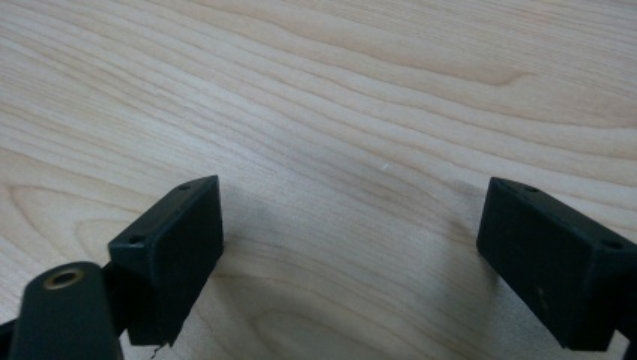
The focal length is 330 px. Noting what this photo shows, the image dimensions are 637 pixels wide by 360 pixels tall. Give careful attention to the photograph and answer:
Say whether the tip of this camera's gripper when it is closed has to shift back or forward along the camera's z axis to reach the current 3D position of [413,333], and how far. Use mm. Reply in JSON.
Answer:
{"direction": "back", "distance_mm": 23}

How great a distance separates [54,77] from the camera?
0.138 m

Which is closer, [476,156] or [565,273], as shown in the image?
[565,273]

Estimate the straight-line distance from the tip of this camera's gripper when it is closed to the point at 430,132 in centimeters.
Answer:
4.2

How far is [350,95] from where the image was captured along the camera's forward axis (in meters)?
0.130

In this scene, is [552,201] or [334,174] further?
[334,174]

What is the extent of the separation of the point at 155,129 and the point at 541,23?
17.5 cm

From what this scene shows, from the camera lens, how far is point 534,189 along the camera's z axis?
0.262 ft

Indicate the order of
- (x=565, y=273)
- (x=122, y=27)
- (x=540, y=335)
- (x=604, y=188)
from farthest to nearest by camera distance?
(x=122, y=27), (x=604, y=188), (x=540, y=335), (x=565, y=273)

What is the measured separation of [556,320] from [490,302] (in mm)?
29

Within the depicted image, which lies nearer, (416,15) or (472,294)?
(472,294)

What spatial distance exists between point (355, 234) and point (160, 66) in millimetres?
110

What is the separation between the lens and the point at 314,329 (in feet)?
0.296

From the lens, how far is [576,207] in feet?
0.348

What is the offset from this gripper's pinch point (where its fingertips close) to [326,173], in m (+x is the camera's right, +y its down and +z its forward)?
(-0.006, -0.009, 0.001)

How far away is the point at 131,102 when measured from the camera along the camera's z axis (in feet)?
0.427

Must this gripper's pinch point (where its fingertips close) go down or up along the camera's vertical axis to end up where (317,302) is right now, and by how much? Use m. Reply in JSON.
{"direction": "down", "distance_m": 0.029}

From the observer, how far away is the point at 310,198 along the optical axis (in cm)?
10.9

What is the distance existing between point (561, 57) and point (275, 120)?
0.124 metres

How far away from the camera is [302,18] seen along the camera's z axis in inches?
6.02

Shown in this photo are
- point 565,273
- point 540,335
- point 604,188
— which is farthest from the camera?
point 604,188

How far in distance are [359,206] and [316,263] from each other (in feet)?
0.077

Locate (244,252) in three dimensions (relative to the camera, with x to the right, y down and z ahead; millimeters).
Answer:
(-23, 23, 101)

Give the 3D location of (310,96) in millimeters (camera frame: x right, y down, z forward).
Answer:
(-3, -33, 130)

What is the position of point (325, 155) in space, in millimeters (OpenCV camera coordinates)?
(3, -9, 117)

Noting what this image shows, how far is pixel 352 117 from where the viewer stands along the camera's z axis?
0.125 metres
